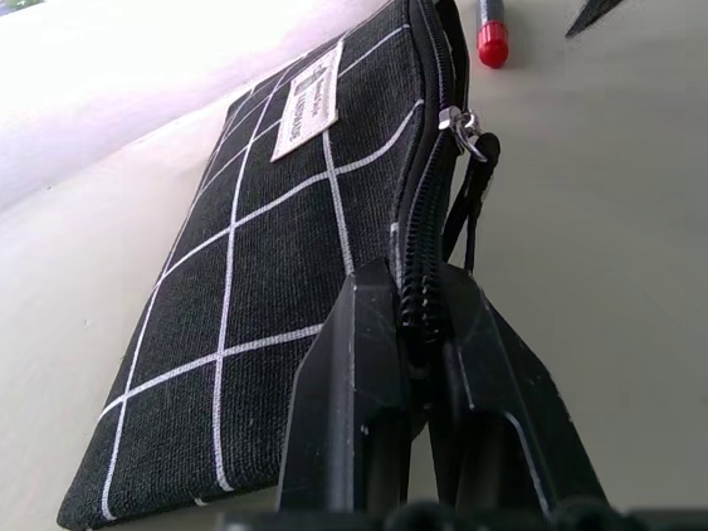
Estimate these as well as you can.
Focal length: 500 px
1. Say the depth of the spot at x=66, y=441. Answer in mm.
150 mm.
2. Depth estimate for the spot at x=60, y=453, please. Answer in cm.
14.7 cm.
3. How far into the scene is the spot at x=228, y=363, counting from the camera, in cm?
12.3 cm.
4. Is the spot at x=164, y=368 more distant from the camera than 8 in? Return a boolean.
False
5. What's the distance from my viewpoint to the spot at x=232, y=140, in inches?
8.2 in.
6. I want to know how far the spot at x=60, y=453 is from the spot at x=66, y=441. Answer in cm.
0.4 cm.
